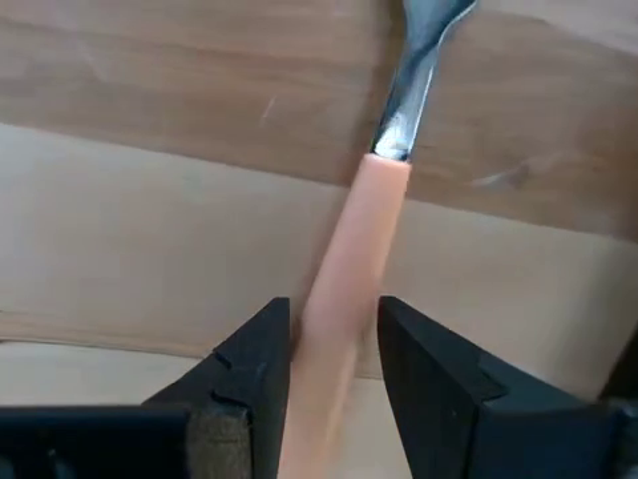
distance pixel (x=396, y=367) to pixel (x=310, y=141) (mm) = 54
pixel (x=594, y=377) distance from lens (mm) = 148
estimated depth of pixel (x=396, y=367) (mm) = 92
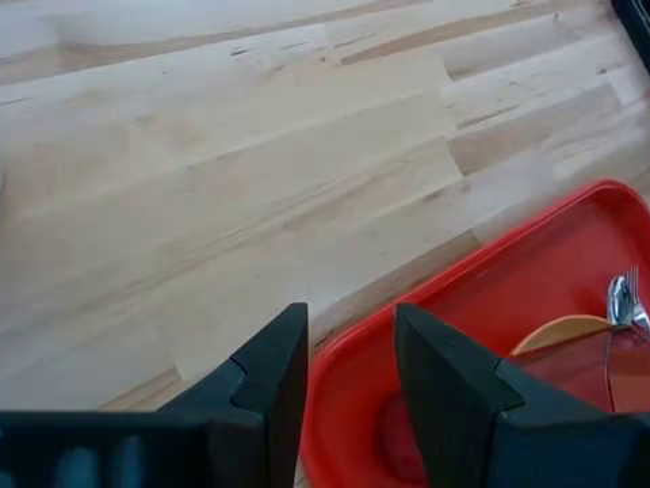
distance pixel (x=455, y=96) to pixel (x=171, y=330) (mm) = 341
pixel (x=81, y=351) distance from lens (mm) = 262
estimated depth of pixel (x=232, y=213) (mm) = 320
